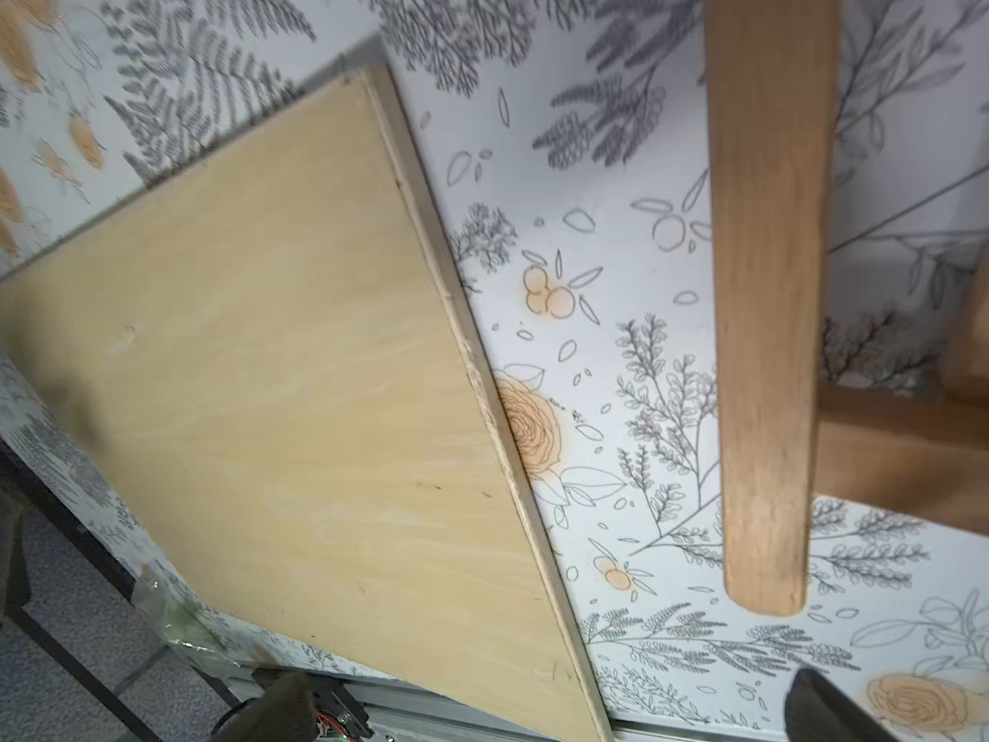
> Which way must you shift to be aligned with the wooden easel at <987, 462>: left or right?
right
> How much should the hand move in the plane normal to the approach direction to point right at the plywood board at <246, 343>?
left: 13.9 centimetres, up: 2.1 centimetres
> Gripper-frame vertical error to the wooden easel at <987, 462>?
up: 4.4 centimetres
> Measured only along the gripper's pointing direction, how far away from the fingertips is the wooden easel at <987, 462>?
about 1.3 centimetres
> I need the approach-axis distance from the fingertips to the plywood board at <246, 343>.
about 14.8 centimetres
